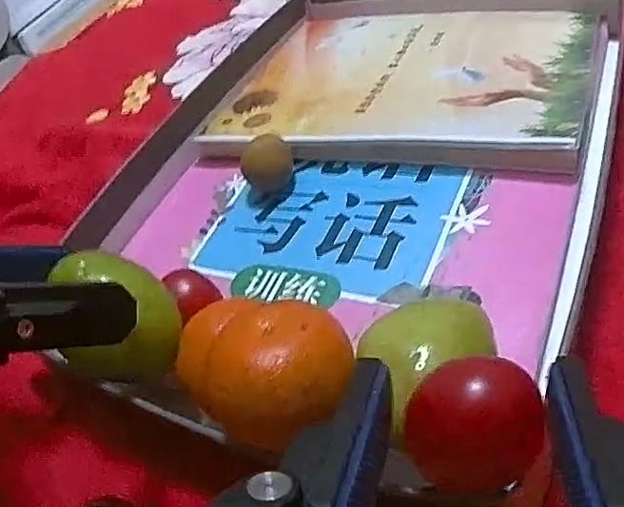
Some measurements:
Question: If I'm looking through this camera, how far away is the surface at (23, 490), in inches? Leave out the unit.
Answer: 8.5

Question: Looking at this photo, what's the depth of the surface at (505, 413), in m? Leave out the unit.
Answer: 0.105

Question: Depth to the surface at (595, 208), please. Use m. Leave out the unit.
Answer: 0.173

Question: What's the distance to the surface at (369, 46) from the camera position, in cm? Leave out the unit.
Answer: 33.9

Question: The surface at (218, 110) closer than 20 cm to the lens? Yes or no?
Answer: no

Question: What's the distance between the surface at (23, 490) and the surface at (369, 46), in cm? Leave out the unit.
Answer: 30.3

